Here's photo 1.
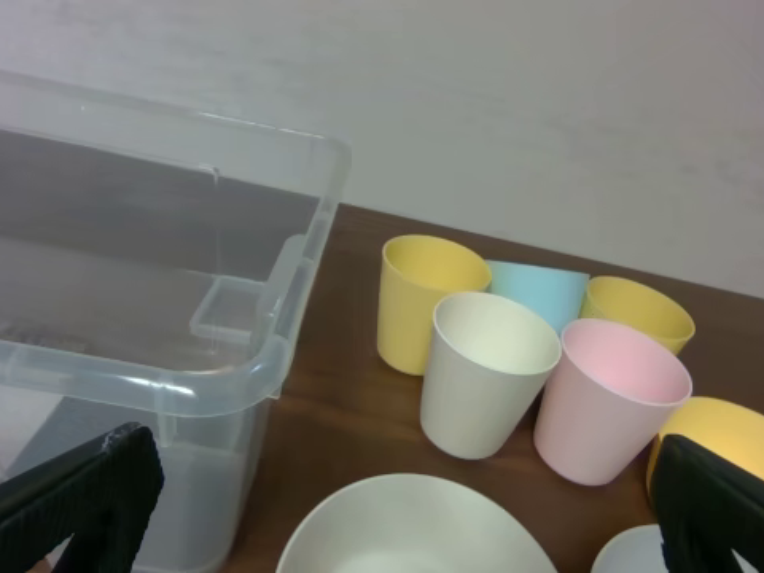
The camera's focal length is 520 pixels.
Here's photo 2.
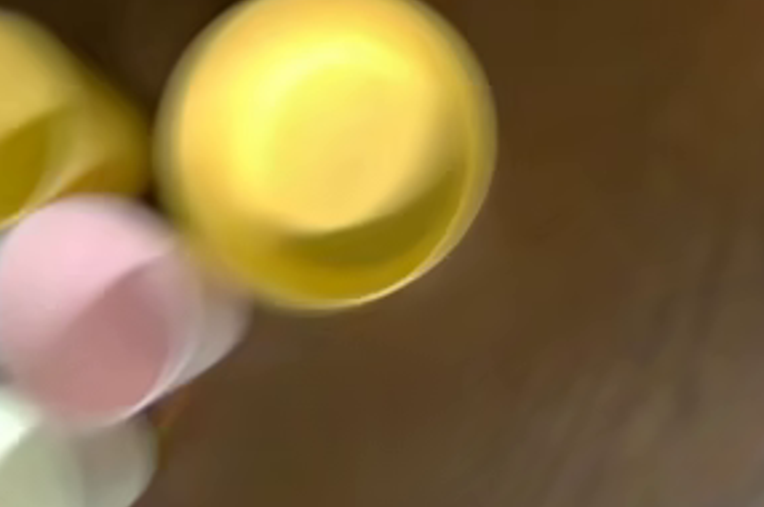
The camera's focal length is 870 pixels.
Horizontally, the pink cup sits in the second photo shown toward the left.
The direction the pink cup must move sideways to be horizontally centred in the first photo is left.
